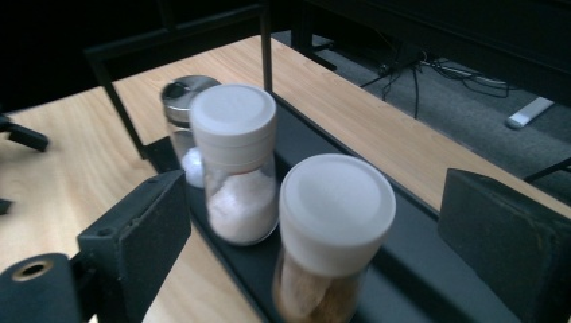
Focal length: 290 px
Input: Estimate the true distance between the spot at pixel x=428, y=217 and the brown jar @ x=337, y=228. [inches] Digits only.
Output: 8.4
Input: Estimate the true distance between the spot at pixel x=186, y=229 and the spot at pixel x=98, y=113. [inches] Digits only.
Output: 17.2
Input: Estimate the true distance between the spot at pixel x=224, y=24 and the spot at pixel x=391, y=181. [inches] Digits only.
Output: 10.5
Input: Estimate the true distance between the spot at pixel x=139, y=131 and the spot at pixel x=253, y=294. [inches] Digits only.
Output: 11.3
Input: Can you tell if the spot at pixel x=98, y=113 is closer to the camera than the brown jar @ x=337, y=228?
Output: no
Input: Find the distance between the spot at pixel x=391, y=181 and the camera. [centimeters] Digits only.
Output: 33.0
